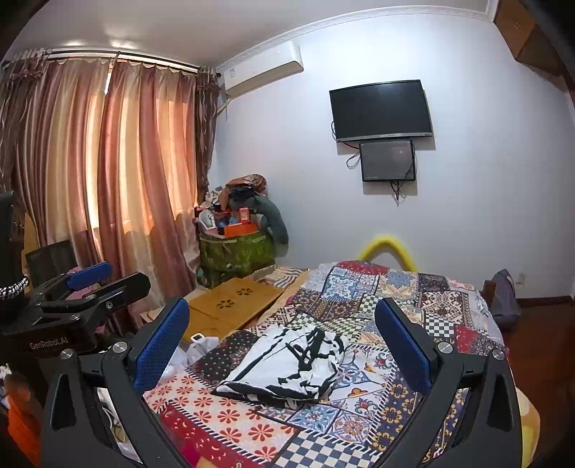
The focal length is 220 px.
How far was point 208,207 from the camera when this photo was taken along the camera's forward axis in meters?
2.055

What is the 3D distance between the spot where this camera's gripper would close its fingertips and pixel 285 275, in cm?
111.7

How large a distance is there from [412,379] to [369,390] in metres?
0.354

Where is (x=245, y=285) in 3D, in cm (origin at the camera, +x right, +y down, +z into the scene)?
(-17.7, 23.2, 110.7)

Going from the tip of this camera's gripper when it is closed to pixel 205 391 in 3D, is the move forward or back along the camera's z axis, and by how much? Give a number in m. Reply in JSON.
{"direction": "forward", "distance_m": 0.243}

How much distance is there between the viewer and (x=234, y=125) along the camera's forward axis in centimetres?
206.2

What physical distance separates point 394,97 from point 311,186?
994 mm

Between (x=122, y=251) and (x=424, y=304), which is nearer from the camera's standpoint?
(x=424, y=304)

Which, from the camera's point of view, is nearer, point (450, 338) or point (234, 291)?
point (450, 338)

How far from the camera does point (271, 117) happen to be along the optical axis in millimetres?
1820

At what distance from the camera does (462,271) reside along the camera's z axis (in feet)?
4.080

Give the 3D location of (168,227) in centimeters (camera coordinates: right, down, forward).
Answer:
(-94.3, -9.9, 169.6)

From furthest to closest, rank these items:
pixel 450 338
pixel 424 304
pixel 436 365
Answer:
1. pixel 424 304
2. pixel 450 338
3. pixel 436 365

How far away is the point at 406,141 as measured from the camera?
1.233 metres

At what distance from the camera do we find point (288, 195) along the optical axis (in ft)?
6.300

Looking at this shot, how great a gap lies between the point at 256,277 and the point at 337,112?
4.305 feet

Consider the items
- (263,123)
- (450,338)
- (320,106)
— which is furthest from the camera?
(263,123)

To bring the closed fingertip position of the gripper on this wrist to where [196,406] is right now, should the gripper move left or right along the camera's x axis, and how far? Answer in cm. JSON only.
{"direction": "left", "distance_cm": 16.0}

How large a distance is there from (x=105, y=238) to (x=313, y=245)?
1709 mm

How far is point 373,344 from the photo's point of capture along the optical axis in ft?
1.502

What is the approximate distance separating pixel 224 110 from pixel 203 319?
2.177m

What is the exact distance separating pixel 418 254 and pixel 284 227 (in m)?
1.135

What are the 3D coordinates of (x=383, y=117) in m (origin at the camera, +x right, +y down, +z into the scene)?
(0.723, -0.855, 1.270)

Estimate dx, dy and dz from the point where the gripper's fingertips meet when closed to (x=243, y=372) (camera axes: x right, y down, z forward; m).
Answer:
(-0.086, 0.265, 0.305)

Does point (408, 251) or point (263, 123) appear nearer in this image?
point (408, 251)

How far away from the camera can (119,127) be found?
1276 mm

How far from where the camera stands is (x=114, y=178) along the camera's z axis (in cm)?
130.1
